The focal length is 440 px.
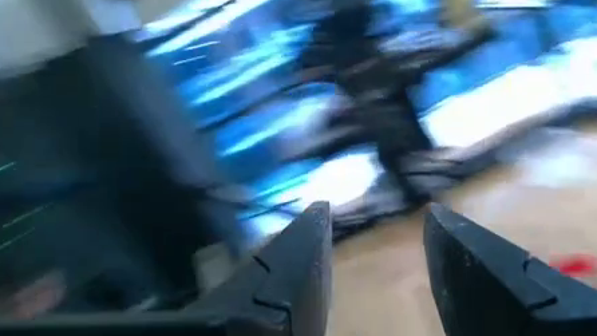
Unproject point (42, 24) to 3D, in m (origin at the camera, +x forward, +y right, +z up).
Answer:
(1.608, -0.910, 0.514)

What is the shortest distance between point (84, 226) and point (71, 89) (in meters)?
0.482

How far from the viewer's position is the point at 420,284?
0.582 meters

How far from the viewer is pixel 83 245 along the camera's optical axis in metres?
1.531

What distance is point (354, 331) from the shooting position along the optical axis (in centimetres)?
57.3

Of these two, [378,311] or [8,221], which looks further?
[8,221]

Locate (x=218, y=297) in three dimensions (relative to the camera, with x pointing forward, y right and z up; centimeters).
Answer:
(6.5, -1.1, -1.9)

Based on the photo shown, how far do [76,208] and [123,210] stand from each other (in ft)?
0.528

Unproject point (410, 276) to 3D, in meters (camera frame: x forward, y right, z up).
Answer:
(0.609, 0.159, -0.153)

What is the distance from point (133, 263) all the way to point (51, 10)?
3.168ft

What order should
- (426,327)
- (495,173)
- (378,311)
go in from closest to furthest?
1. (426,327)
2. (378,311)
3. (495,173)

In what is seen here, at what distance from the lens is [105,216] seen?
5.109ft

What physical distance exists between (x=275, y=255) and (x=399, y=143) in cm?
77.1

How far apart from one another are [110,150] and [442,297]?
1.667 metres

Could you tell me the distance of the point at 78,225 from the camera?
1542mm

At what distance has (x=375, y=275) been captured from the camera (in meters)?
0.657

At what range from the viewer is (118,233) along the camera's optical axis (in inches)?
59.96

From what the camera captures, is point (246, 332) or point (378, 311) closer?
point (246, 332)

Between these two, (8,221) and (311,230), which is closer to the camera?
(311,230)

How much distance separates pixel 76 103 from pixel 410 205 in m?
1.299

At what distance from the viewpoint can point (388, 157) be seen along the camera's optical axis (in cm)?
81.3

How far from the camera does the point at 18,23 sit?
1563 mm

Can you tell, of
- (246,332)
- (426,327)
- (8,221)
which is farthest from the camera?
(8,221)
